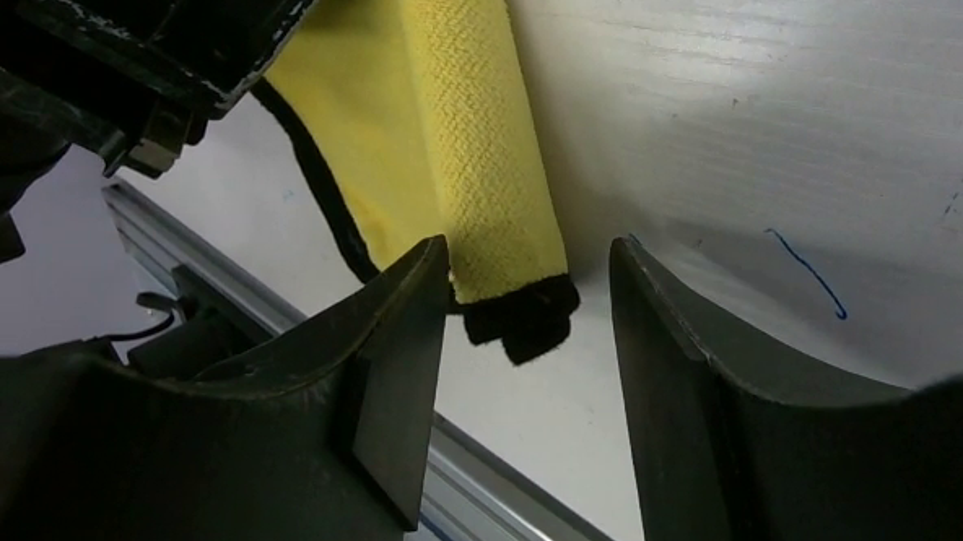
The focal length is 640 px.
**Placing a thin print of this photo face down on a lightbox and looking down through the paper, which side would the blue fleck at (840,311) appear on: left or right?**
left

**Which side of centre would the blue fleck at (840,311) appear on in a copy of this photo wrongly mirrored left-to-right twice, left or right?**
right

